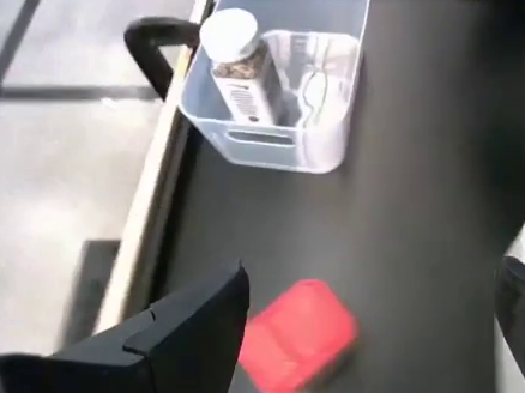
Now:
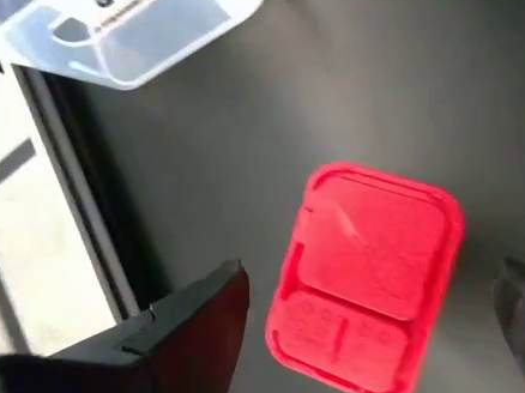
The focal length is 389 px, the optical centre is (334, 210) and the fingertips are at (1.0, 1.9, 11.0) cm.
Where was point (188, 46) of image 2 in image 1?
[278, 165]
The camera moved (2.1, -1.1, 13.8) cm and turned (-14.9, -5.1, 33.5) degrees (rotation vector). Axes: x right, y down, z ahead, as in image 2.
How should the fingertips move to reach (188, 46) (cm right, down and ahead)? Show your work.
Same point in image 1: (278, 165)
Lens distortion: small
With the camera's turn undone = (278, 165) rotated by (14.9, 5.1, -33.5) degrees = (263, 95)
Shift in x = 263 - 188 = 75 px
Pixels from centre = 263 - 334 = -71 px
Depth = (focal length · move right - pixels from centre · move ahead) / shift = (389 · 2.1 - (-71) · 13.8) / 75 = (816.9 - (-979.8)) / 75 = 1796.7 / 75 = 24.0 cm
Right of the camera ≈ -9.1 cm
Down from the camera ≈ -10.3 cm
From the fingertips = (right, down, depth) - fingertips = (-9.1, -10.3, 24.0) - (1.0, 1.9, 11.0) = (-10.1, -12.2, 13.0) cm
Would the fingertips close on that exact spot? no
